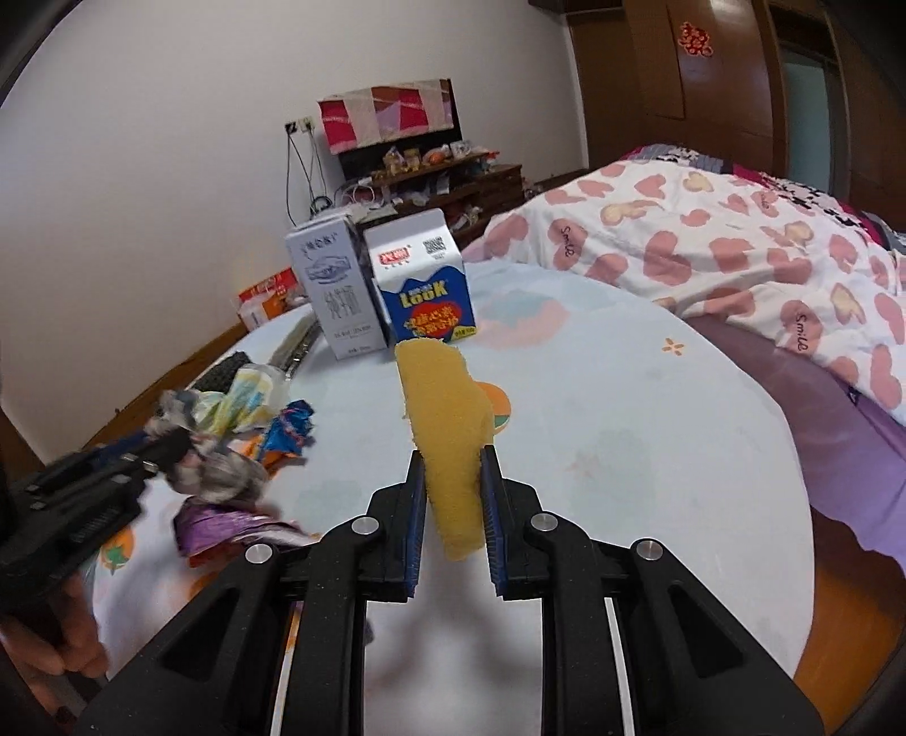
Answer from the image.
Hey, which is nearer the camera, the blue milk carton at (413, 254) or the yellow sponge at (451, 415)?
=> The yellow sponge
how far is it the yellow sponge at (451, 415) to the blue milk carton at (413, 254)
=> Approximately 19.3 cm
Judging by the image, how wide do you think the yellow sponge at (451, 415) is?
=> Approximately 2.5 cm
